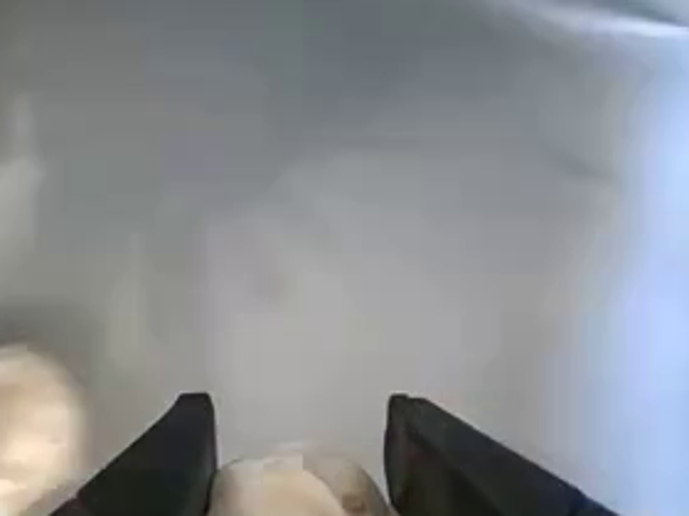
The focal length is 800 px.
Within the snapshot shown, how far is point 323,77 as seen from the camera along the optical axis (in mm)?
166

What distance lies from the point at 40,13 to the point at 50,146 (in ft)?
0.084

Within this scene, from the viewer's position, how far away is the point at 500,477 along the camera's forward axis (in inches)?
3.17

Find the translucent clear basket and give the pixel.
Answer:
[178, 163]

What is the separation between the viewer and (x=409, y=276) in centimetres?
19.0

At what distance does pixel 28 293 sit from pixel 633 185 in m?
0.140

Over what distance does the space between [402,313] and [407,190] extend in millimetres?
31

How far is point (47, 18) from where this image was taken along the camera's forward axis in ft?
0.479

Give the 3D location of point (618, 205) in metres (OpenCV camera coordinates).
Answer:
(0.063, -0.012, 0.197)

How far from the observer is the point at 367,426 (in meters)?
0.204

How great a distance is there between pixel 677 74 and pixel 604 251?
4.3 centimetres

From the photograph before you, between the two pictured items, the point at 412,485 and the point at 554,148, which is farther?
the point at 554,148

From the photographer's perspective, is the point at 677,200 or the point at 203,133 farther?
the point at 677,200

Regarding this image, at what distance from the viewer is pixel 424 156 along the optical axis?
0.179 m

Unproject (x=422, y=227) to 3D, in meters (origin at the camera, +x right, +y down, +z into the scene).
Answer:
(0.017, -0.007, 0.186)

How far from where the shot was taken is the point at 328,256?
0.182m

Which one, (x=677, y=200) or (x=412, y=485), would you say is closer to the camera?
(x=412, y=485)

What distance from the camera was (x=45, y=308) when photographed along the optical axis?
0.168m
